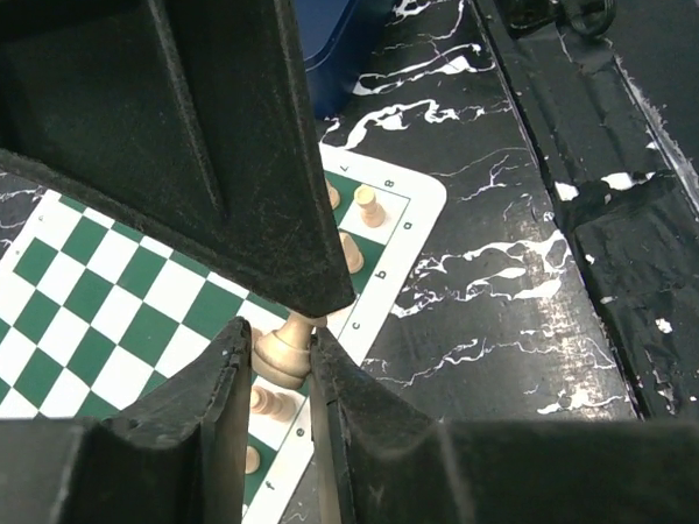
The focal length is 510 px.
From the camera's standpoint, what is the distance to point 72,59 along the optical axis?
88mm

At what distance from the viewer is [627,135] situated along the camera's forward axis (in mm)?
333

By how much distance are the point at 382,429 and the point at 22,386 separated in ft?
1.30

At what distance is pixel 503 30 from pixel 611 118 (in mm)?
103

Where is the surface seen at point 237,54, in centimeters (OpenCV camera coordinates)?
(-2.2, -4.1, 9.9)

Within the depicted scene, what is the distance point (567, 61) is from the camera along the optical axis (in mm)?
363

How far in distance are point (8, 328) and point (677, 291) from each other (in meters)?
0.47

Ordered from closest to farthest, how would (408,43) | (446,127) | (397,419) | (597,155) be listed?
(397,419)
(597,155)
(446,127)
(408,43)

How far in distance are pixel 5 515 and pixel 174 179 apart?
0.264 ft

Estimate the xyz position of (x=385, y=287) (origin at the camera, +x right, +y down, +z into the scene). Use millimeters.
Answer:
(22, 16, 328)

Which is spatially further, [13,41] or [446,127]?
[446,127]

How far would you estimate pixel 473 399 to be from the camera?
0.963 feet

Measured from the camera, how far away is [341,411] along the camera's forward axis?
8.1 centimetres

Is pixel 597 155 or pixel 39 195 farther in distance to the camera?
pixel 39 195

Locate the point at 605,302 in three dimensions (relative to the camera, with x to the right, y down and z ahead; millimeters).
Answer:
(142, 23, 301)

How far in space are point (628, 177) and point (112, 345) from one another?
0.36 meters

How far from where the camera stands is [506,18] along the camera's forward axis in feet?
1.26

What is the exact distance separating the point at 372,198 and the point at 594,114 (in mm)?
153

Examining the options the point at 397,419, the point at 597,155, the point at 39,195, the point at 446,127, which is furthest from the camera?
the point at 39,195

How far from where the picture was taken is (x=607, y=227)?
316 mm

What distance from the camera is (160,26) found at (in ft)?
0.28

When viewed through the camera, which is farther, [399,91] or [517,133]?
[399,91]

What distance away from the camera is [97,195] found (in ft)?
0.30
